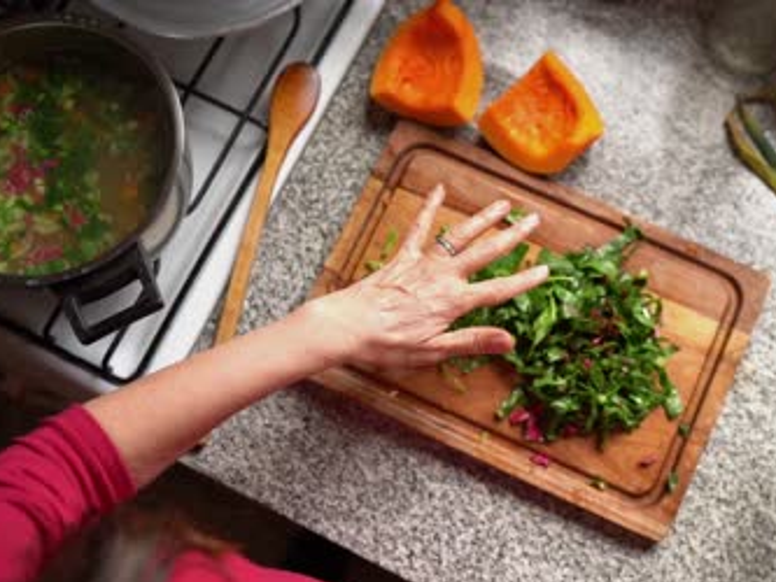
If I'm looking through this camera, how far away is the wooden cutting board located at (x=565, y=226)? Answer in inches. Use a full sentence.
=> The range from the camera to the wooden cutting board located at (x=565, y=226) is 50 in.
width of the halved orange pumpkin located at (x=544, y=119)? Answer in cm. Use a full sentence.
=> The true width of the halved orange pumpkin located at (x=544, y=119) is 10 cm.
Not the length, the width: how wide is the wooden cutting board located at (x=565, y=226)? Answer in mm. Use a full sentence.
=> In reality, the wooden cutting board located at (x=565, y=226) is 248 mm wide.
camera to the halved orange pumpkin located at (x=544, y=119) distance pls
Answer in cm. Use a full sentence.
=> From the lens, the halved orange pumpkin located at (x=544, y=119) is about 130 cm away.
